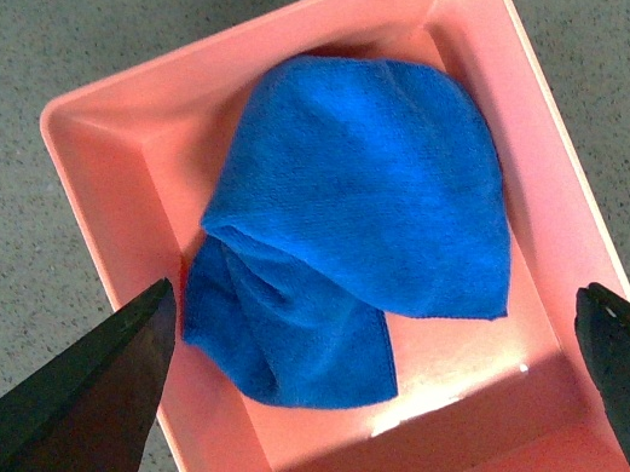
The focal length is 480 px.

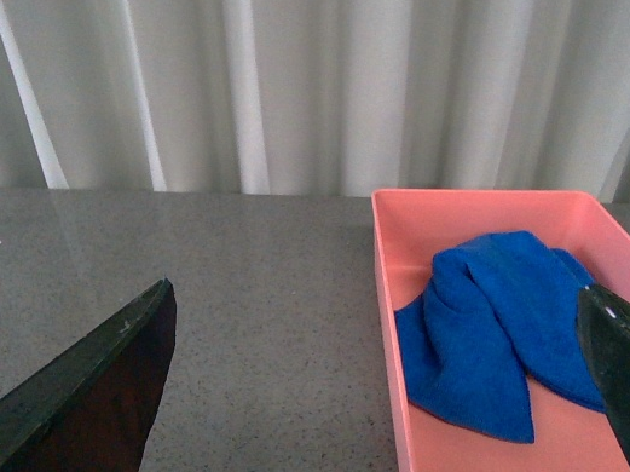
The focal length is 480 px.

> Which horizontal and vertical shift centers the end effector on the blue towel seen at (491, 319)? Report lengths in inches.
right by 5; down by 10
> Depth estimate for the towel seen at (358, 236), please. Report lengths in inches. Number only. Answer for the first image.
11
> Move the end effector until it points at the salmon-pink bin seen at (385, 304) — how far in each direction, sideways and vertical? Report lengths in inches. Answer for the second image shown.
right by 2; down by 9
